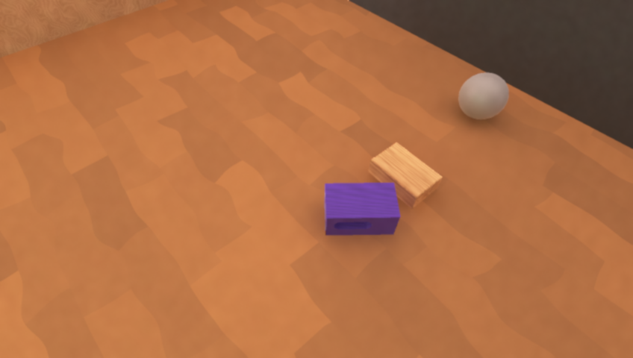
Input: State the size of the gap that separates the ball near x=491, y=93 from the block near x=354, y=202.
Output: 14.7 cm
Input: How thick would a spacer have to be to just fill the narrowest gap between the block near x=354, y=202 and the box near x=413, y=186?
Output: 1.1 cm
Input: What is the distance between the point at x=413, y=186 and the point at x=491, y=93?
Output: 14.2 cm
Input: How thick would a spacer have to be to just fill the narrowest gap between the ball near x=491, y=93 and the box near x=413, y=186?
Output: 9.7 cm
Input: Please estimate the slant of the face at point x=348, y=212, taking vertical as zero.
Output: 90°
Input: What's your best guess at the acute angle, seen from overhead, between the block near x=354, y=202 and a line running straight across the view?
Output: 1°
